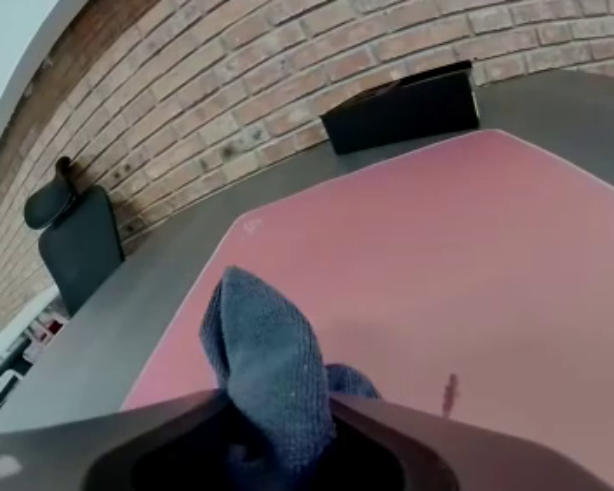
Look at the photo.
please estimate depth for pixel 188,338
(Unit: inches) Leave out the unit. 8.2
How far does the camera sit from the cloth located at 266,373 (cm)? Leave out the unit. 8.1
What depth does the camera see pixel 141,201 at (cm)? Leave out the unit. 78.8
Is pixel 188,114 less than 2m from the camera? yes
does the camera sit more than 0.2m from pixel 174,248 yes
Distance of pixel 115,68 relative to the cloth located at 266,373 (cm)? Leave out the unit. 90.2
